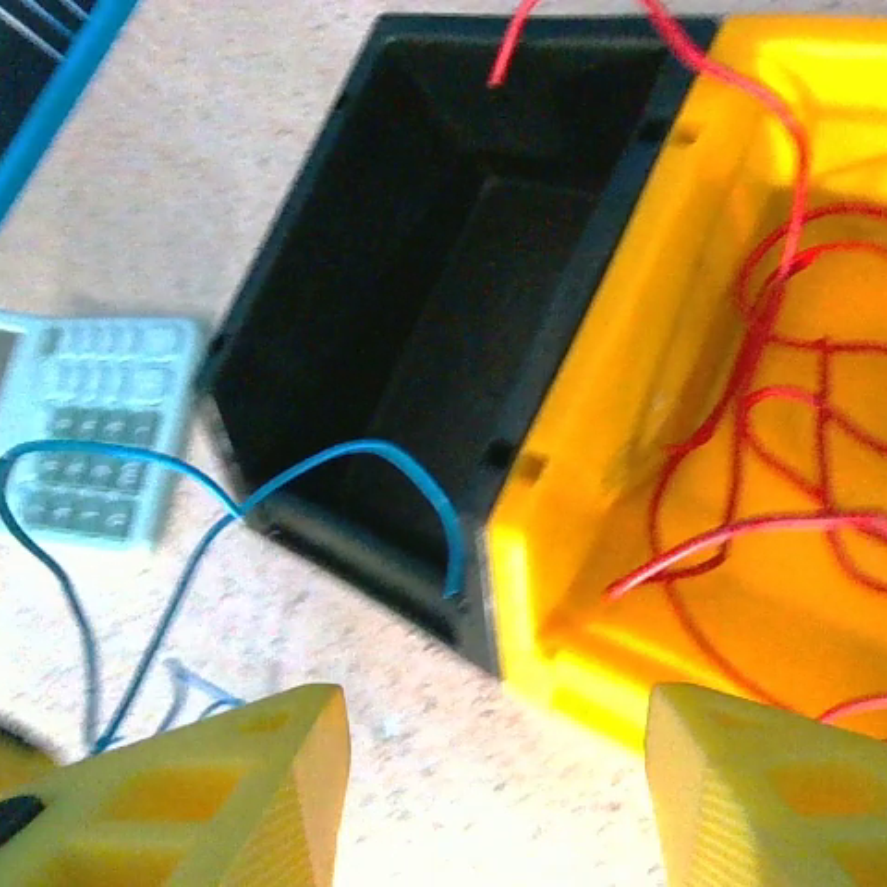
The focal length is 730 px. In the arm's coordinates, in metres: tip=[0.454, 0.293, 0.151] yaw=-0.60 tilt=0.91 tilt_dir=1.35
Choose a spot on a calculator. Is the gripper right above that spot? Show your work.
Calculator: at (60, 416)
Going straight down, the gripper lands at: (693, 722)
Gap right in the image ≈ -0.289 m
Gap up in the image ≈ 0.142 m
Image right, in the arm's axes = (cos(yaw), sin(yaw)) = (cos(-0.60), sin(-0.60)) = (0.825, -0.565)
Image up, in the arm's axes = (-sin(yaw), cos(yaw)) = (0.565, 0.825)
Move = gap right × image right + gap up × image up = -0.289 × (0.825, -0.565) + 0.142 × (0.565, 0.825) = (-0.158, 0.280) m
New position = tip + move = (0.454, 0.293) + (-0.158, 0.280) = (0.296, 0.573) m
Distance to move = √((-0.158)² + 0.280²) = 0.322 m
Lined up (within 0.02 m)? 0.322 ≥ 0.02, so no
